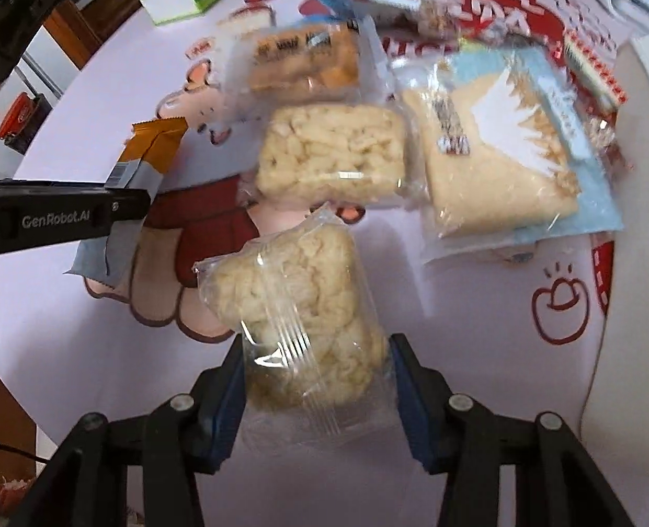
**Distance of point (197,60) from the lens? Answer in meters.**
0.262m

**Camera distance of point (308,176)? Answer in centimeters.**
16.4cm

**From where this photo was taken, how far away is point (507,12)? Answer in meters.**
0.237m

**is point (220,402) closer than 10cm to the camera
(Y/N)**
Y

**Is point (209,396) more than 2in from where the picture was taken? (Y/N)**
Y

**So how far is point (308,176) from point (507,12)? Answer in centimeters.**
33.7cm

